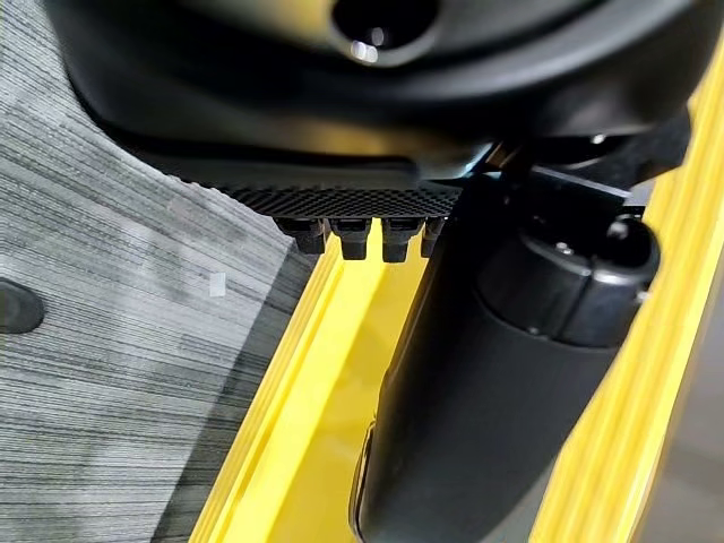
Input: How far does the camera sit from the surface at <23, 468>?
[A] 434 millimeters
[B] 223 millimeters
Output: [A]
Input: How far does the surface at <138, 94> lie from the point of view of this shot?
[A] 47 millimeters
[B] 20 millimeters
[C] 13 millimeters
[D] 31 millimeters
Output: [A]
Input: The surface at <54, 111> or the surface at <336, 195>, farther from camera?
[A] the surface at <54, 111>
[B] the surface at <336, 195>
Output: [A]
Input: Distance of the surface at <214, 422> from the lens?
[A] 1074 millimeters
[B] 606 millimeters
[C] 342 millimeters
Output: [B]
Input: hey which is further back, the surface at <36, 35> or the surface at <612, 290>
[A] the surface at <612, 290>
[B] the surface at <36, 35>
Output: [B]
